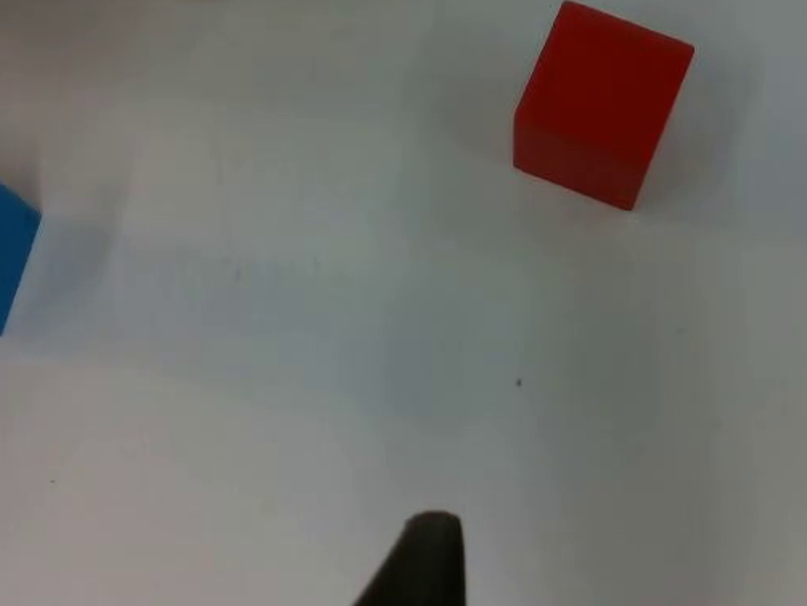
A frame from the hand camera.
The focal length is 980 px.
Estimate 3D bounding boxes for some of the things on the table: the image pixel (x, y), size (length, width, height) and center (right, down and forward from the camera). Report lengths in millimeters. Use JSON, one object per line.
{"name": "red cube", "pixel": [592, 114], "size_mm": [49, 47, 48], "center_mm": [70, -67, 348]}

